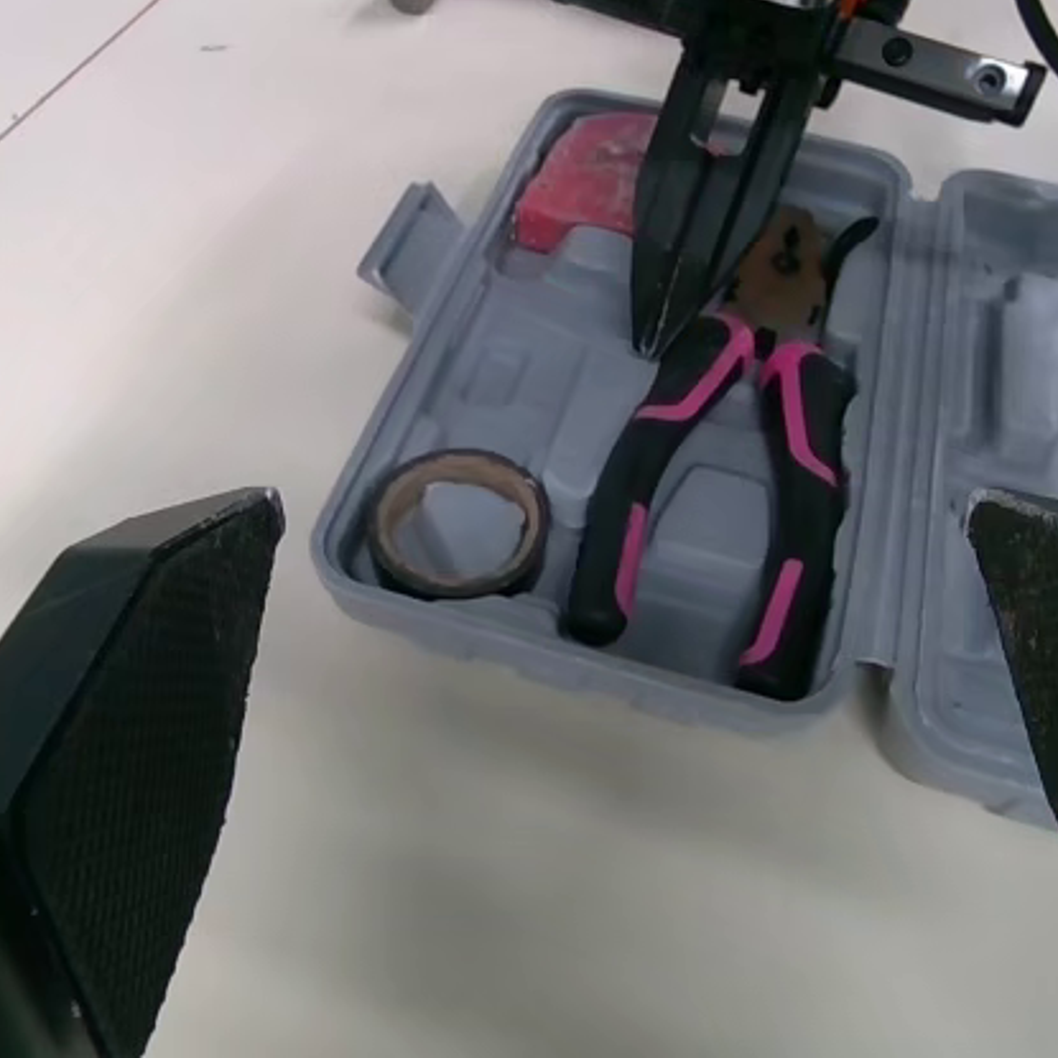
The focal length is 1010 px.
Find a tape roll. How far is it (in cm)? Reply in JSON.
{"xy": [480, 470], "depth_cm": 24.4}
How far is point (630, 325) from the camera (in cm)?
27.5
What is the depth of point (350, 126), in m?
0.345
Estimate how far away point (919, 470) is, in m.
0.242
